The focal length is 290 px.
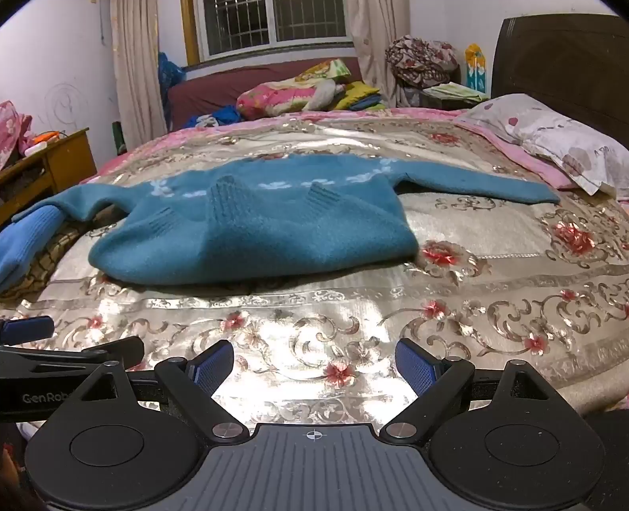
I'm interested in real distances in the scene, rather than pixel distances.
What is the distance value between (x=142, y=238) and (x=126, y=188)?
21.5 centimetres

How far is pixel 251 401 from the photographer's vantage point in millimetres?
192

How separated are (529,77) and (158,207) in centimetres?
152.0

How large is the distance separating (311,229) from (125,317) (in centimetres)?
22.9

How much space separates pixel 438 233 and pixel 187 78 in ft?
8.63

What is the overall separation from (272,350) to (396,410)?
10.8 cm

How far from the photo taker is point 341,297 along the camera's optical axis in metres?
0.27

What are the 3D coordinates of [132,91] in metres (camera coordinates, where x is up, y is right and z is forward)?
(1.389, -1.499, 1.835)

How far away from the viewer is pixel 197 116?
2050mm

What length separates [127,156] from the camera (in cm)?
111.3

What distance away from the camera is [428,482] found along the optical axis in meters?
0.04

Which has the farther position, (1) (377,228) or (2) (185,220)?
(2) (185,220)

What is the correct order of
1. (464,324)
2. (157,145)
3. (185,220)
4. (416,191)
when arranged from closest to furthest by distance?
(464,324) → (185,220) → (416,191) → (157,145)

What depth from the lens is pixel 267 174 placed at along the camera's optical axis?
1.783 feet

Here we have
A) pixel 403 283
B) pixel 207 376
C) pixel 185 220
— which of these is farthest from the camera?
pixel 185 220

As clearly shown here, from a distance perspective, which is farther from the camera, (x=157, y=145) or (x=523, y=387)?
(x=157, y=145)

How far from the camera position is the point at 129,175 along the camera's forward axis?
0.78 m

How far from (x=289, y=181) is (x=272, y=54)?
216.2 centimetres

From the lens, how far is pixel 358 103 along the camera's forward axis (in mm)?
1764

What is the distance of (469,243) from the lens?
0.33m

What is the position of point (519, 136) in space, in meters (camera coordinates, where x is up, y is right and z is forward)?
(0.350, 0.582, 0.647)

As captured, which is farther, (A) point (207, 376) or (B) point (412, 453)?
(A) point (207, 376)

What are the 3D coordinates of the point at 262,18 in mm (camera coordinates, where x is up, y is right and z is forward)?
(2103, -458, 1966)
